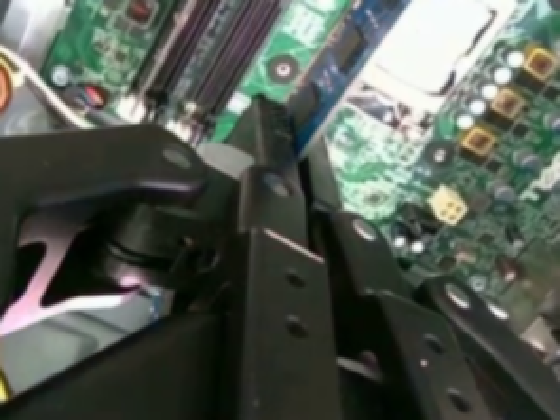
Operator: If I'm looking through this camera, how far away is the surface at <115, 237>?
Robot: approx. 107 millimeters
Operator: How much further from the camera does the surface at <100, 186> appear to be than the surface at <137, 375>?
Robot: approx. 22 millimeters
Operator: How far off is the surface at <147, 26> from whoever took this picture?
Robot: approx. 238 millimeters
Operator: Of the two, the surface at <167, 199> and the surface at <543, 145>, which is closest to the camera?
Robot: the surface at <167, 199>
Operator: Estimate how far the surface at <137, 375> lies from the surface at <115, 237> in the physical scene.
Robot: approx. 37 millimeters
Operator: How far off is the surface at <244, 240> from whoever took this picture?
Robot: approx. 100 millimeters
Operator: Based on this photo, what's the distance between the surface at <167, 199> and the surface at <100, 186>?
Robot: approx. 16 millimeters
